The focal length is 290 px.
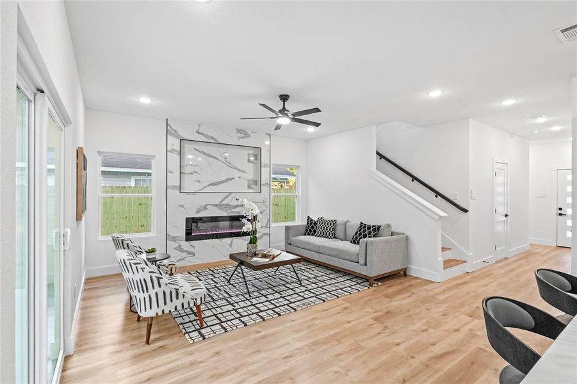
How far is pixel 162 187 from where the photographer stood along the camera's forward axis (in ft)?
17.4

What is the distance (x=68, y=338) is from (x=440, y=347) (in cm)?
334

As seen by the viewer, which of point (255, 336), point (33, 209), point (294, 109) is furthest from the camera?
point (294, 109)

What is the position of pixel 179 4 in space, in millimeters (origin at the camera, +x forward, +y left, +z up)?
(2039, 774, 1336)

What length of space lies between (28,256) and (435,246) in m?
4.87

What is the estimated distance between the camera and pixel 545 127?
5.78m

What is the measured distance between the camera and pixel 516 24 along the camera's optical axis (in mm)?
2266

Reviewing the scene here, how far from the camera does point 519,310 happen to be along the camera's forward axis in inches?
64.7

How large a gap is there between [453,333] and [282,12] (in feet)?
11.1

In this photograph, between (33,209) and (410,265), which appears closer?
(33,209)

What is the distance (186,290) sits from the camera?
2990 millimetres

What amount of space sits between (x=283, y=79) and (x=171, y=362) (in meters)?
3.07

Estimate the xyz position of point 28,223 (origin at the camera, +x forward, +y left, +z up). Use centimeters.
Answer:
(157, 142, -17)

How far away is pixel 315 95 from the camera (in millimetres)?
3953

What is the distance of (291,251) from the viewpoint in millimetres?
6000

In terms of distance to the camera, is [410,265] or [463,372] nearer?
[463,372]

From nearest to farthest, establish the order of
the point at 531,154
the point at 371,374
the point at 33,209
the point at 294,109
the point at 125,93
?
the point at 33,209 < the point at 371,374 < the point at 125,93 < the point at 294,109 < the point at 531,154

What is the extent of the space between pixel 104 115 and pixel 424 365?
558 centimetres

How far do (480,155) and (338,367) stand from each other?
490 centimetres

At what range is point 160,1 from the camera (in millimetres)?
2014

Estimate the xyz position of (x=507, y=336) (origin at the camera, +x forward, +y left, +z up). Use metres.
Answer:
(1.27, -0.97, -0.64)

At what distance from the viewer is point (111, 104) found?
4.38 metres

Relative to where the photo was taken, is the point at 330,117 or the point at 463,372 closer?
the point at 463,372
